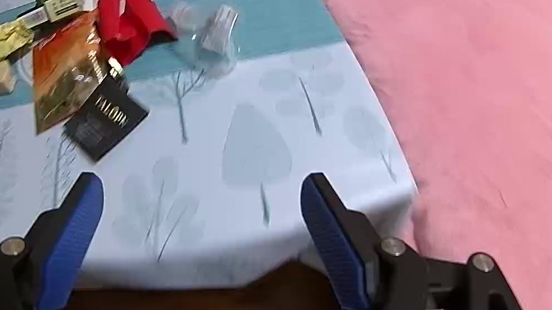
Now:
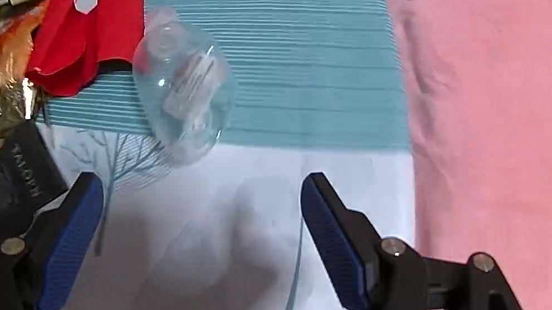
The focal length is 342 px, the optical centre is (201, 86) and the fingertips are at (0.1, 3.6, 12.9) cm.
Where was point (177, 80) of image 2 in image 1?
[210, 27]
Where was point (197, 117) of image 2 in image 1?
[225, 46]
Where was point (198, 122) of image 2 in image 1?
[226, 49]
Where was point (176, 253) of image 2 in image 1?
[238, 122]
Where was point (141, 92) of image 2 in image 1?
[179, 49]
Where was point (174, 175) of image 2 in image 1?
[219, 84]
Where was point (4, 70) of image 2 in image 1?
[72, 56]
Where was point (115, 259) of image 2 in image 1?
[199, 140]
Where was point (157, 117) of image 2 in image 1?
[196, 58]
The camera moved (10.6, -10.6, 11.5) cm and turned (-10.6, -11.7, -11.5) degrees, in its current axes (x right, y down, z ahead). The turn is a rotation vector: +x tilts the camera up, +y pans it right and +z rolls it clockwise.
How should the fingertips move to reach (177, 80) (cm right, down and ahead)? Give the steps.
Same point in image 1: (210, 27)
Lens distortion: small
With the camera's turn undone = (210, 27) rotated by (10.6, 11.7, 11.5) degrees = (303, -33)
Disparity in x = 303 − 177 = 126 px
Pixels from centre = 303 − 201 = 102 px
Depth = (focal length × move right − pixels from centre × move ahead) / disparity = (342 × 10.6 − 102 × 11.5) / 126 = (3625.2 − 1173) / 126 = 2452.2 / 126 = 19.5 cm
Right of the camera = (x − centre x) × depth / focal length = (177 − 201) × 19.5 / 342 = -1.4 cm
Down from the camera = (y − centre y) × depth / focal length = (80 − 86) × 19.5 / 342 = -0.3 cm
From the fingertips = (right, down, depth) − fingertips = (-1.4, -0.3, 19.5) − (0.1, 3.6, 12.9) = (-1.5, -3.9, 6.6) cm
Between the fingers? no
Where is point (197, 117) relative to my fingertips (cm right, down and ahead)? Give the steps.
Same point in image 1: (225, 46)
Lens distortion: small
With the camera's turn undone = (225, 46) rotated by (10.6, 11.7, 11.5) degrees = (314, -10)
Disparity in y = -10 − 117 = -127 px
Pixels from centre = -10 − 86 = -96 px
Depth = (focal length × move down − pixels from centre × move ahead) / disparity = (342 × (-10.6) − (-96) × 11.5) / (-127) = (-3625.2 − (-1104)) / (-127) = -2521.2 / (-127) = 19.9 cm
Right of the camera = (x − centre x) × depth / focal length = (197 − 201) × 19.9 / 342 = -0.2 cm
Down from the camera = (y − centre y) × depth / focal length = (117 − 86) × 19.9 / 342 = 1.8 cm
From the fingertips = (right, down, depth) − fingertips = (-0.2, 1.8, 19.9) − (0.1, 3.6, 12.9) = (-0.3, -1.8, 7.0) cm
Between the fingers? no
